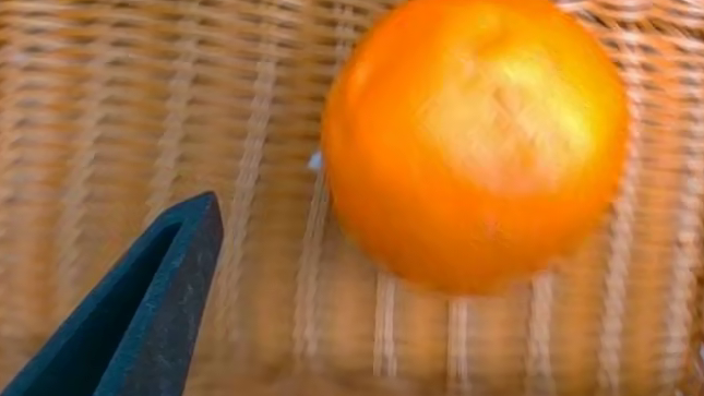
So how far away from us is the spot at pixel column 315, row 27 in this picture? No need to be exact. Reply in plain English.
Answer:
The camera is 241 millimetres from the spot at pixel column 315, row 27.
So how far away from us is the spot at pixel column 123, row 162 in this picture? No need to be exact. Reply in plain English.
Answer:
The camera is 238 millimetres from the spot at pixel column 123, row 162.
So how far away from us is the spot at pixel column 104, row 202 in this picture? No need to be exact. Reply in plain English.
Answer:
The camera is 237 millimetres from the spot at pixel column 104, row 202.
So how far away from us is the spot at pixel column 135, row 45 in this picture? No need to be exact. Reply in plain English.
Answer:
The camera is 241 millimetres from the spot at pixel column 135, row 45.
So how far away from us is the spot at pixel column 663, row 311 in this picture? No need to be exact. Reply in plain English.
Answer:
The camera is 228 millimetres from the spot at pixel column 663, row 311.
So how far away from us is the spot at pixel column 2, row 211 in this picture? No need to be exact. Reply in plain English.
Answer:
The camera is 236 millimetres from the spot at pixel column 2, row 211.
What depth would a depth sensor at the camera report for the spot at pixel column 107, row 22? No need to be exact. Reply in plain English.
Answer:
I'd say 242 millimetres.
